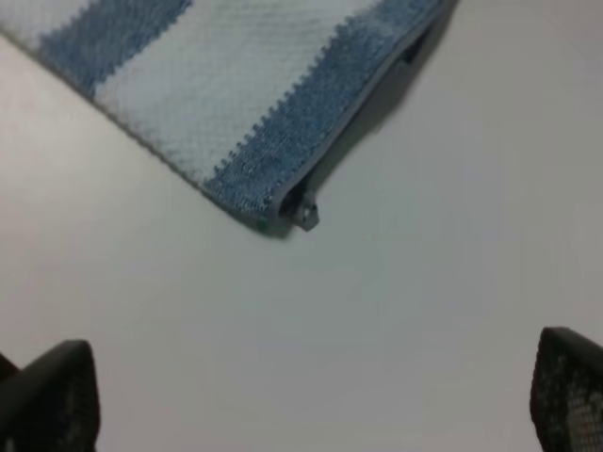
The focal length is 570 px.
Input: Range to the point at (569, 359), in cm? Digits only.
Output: 11.5
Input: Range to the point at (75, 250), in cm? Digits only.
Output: 35.6
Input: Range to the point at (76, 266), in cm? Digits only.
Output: 35.3
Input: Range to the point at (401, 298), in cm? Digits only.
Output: 38.0
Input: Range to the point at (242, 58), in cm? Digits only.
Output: 39.0
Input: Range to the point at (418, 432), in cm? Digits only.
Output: 35.9
